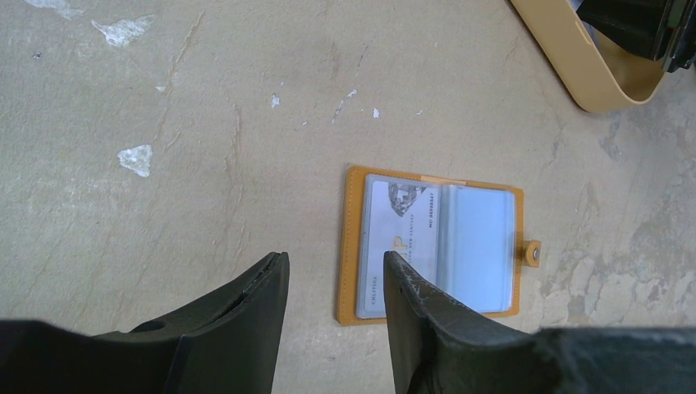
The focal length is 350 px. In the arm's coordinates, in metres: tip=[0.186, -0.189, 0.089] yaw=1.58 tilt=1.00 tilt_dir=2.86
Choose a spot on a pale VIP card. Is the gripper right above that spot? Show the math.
Pale VIP card: pixel (402, 200)
Going straight down, the gripper lands at: (288, 252)
Gap right in the picture ≈ 0.075 m
Gap up in the picture ≈ 0.035 m
Picture right, in the arm's axes = (cos(yaw), sin(yaw)) = (cos(1.58), sin(1.58)) = (-0.009, 1.000)
Picture up, in the arm's axes = (-sin(yaw), cos(yaw)) = (-1.000, -0.009)
Move = gap right · picture right + gap up · picture up = 0.075 · (-0.009, 1.000) + 0.035 · (-1.000, -0.009) = (-0.036, 0.075) m
Target = tip + move = (0.186, -0.189) + (-0.036, 0.075) = (0.150, -0.114) m
Length of the move = √((-0.036)² + 0.075²) = 0.083 m
Lined up (within 0.02 m)? 0.083 ≥ 0.02, so no
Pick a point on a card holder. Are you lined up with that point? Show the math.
Card holder: pixel (467, 254)
Going straight down, the gripper lands at: (288, 252)
Gap right in the picture ≈ 0.132 m
Gap up in the picture ≈ -0.002 m
Picture right, in the arm's axes = (cos(yaw), sin(yaw)) = (cos(1.58), sin(1.58)) = (-0.009, 1.000)
Picture up, in the arm's axes = (-sin(yaw), cos(yaw)) = (-1.000, -0.009)
Move = gap right · picture right + gap up · picture up = 0.132 · (-0.009, 1.000) + (-0.002) · (-1.000, -0.009) = (0.001, 0.132) m
Target = tip + move = (0.186, -0.189) + (0.001, 0.132) = (0.187, -0.057) m
Length of the move = √(0.001² + 0.132²) = 0.132 m
Lined up (within 0.02 m)? 0.132 ≥ 0.02, so no
